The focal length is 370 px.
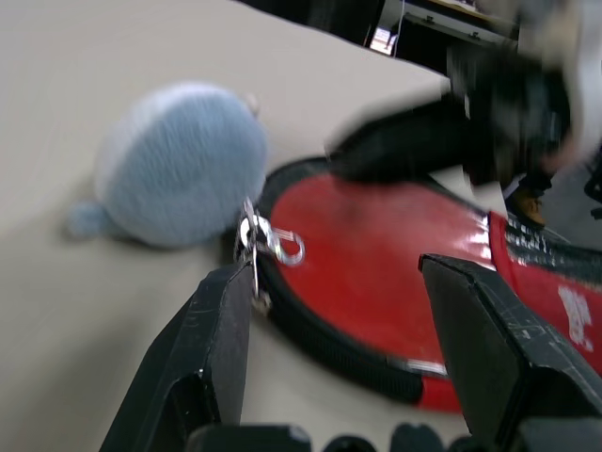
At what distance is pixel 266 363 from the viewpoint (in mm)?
153

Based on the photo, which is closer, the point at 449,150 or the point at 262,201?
the point at 449,150

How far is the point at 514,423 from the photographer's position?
64mm

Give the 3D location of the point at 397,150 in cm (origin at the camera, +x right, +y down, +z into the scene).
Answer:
(4.3, -3.5, 16.4)

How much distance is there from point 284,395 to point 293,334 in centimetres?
2.4

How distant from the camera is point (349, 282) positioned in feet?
0.589

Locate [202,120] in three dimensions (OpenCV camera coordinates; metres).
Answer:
(-0.038, -0.042, 0.144)

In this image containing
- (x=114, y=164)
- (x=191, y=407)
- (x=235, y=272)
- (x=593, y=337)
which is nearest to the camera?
(x=191, y=407)

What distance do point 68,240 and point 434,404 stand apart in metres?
0.171

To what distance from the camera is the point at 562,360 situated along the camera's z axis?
0.060 m

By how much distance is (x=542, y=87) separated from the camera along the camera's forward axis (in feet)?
0.463

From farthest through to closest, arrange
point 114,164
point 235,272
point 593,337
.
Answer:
point 593,337 > point 114,164 > point 235,272

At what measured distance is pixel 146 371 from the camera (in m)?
0.062

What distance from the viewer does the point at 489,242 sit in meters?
0.225

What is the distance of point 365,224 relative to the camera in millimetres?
215

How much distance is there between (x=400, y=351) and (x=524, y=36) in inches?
5.36

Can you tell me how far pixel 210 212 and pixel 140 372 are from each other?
0.367 feet

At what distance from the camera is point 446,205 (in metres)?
0.244

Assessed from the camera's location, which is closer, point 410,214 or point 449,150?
point 449,150

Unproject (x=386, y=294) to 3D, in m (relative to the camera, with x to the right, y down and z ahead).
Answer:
(0.041, 0.032, 0.180)

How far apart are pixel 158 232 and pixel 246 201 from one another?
4.2 centimetres
